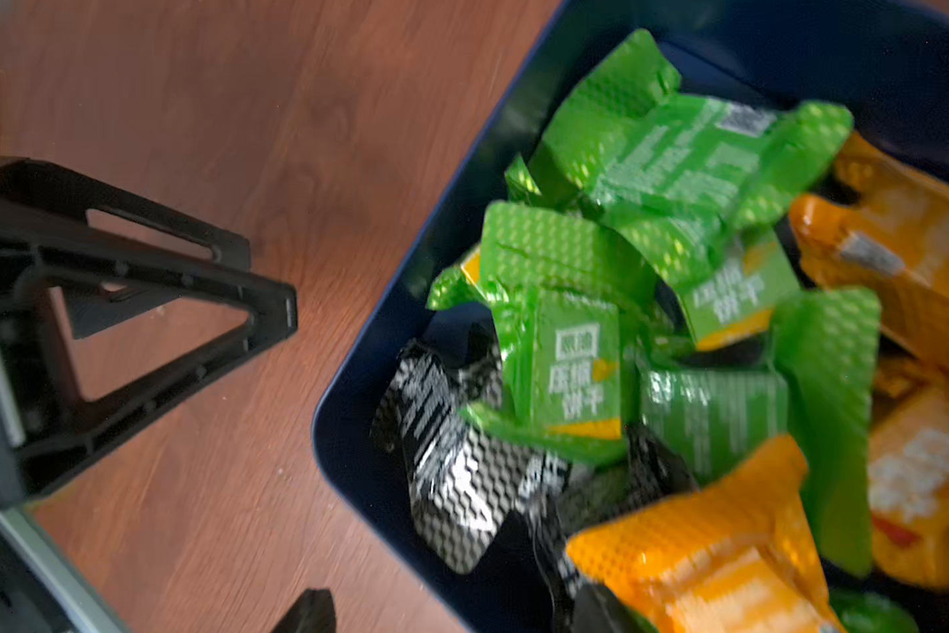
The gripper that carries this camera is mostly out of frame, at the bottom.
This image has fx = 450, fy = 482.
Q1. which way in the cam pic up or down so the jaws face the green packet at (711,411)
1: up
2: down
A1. 1

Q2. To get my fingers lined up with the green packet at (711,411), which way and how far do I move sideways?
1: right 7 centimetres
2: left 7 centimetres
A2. 1

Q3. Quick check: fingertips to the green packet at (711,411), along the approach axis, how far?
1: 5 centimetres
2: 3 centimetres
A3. 1

